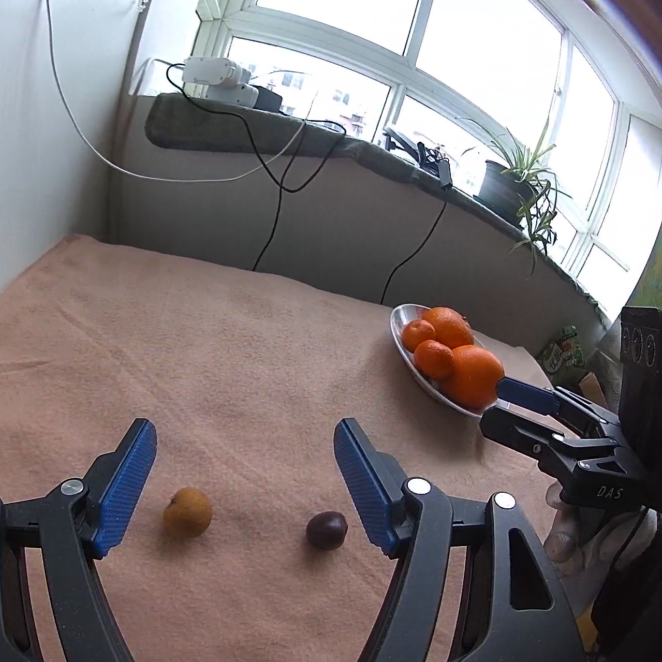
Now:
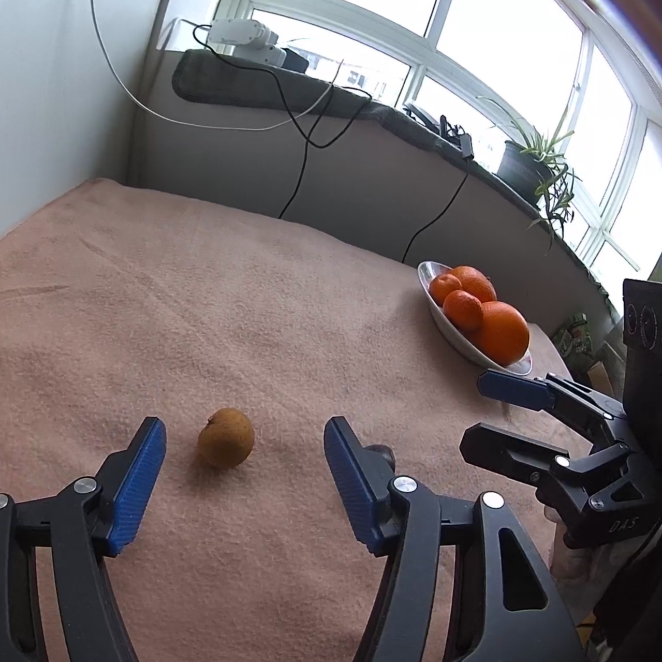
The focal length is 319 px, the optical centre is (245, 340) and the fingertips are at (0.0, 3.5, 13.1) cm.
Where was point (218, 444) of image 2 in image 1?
[179, 521]
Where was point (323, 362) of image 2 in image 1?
[286, 429]
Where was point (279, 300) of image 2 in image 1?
[245, 367]
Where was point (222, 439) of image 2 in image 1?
[182, 517]
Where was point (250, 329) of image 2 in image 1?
[216, 400]
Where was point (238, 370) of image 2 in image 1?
[202, 444]
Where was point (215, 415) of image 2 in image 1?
[176, 494]
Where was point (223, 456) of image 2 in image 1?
[184, 530]
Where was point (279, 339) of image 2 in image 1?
[244, 408]
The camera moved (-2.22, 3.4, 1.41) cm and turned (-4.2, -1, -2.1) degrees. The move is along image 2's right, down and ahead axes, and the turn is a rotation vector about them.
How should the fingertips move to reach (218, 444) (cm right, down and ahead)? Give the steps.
Match in image 1: (179, 521)
Lens distortion: too large to triangulate
Estimated depth ≈ 13.2 cm
Right of the camera ≈ -1.2 cm
Down from the camera ≈ 4.5 cm
From the fingertips = (right, down, depth) - fingertips = (-1.2, 4.5, 13.2) - (0.0, 3.5, 13.1) = (-1.2, 1.0, 0.1) cm
Between the fingers? maybe
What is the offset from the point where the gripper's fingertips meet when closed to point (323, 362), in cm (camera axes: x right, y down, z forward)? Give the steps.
Match in image 1: (286, 429)
Lens distortion: small
Corrected for the turn = (286, 429) rotated by (4.2, 1, 2.1) degrees = (288, 406)
Disparity in y = 406 - 362 = 44 px
Pixels from centre = 406 - 340 = 66 px
Depth = (focal length · move down - pixels from centre · move ahead) / disparity = (319 · 3.4 - 66 · 1.41) / 44 = (1084.6 - 93.06) / 44 = 991.54 / 44 = 22.5 cm
Right of the camera = (x - centre x) · depth / focal length = (323 - 245) · 22.5 / 319 = 5.5 cm
Down from the camera = (y - centre y) · depth / focal length = (362 - 340) · 22.5 / 319 = 1.6 cm
From the fingertips = (right, down, depth) - fingertips = (5.5, 1.6, 22.5) - (0.0, 3.5, 13.1) = (5.5, -1.9, 9.4) cm
Between the fingers? no
